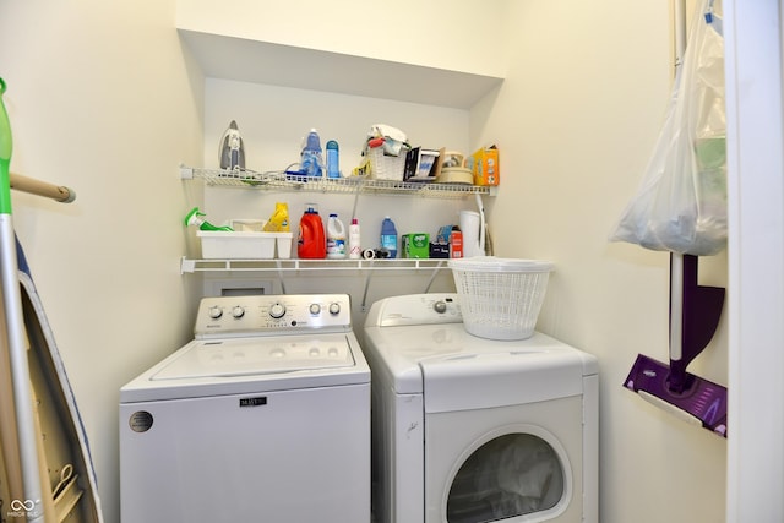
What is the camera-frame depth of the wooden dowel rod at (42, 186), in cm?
60.4
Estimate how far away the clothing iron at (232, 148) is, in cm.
160.0
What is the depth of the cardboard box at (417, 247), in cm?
187.0
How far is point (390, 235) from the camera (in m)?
1.865
